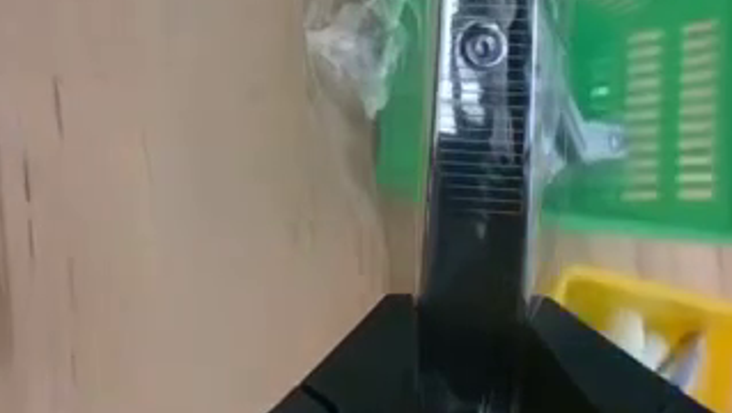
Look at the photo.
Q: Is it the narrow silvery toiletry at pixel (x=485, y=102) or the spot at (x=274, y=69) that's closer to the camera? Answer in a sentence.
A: Measured from the camera, the closer of the narrow silvery toiletry at pixel (x=485, y=102) and the spot at (x=274, y=69) is the narrow silvery toiletry at pixel (x=485, y=102).
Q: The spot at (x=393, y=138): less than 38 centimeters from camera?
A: yes
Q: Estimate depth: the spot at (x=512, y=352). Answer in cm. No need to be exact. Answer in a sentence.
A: Relative to the camera, the spot at (x=512, y=352) sits at a depth of 10 centimeters.
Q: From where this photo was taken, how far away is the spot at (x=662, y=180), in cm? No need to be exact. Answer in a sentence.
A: In this image, the depth of the spot at (x=662, y=180) is roughly 31 centimeters.
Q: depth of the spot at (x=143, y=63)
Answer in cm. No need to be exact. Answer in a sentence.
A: The spot at (x=143, y=63) has a depth from the camera of 22 centimeters.
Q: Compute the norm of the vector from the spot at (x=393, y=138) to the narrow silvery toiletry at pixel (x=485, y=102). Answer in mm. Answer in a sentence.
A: Measured in 3D, the distance from the spot at (x=393, y=138) to the narrow silvery toiletry at pixel (x=485, y=102) is 162 millimeters.
